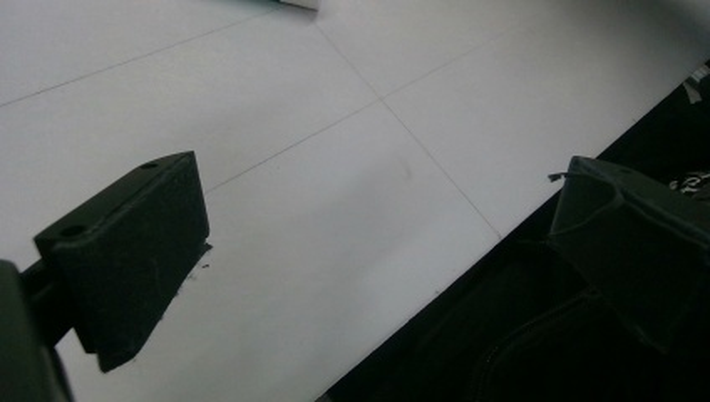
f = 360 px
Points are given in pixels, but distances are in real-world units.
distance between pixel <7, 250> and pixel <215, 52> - 0.140 meters.
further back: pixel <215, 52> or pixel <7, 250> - Pixel <215, 52>.
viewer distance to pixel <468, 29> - 0.261 meters.
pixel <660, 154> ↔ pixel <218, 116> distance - 0.289 meters.
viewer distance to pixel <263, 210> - 0.180 meters.
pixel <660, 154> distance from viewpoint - 0.248 meters.
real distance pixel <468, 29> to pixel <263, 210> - 0.198 meters.
